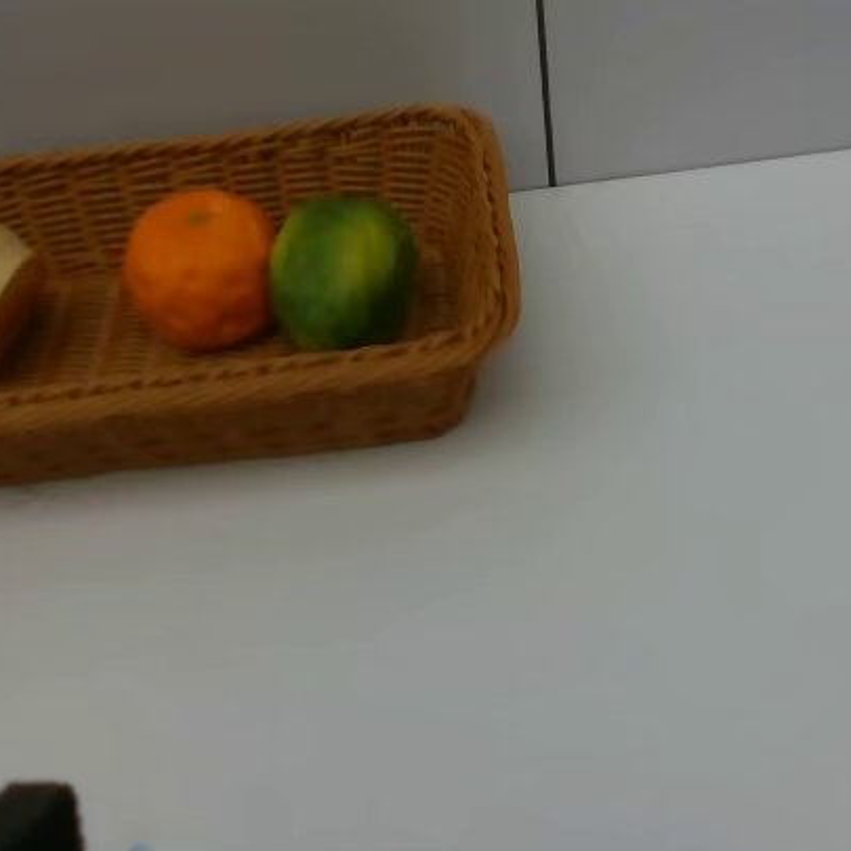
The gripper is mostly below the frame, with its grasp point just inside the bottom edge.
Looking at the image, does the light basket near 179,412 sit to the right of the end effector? No
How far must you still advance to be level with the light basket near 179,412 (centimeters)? 39.5
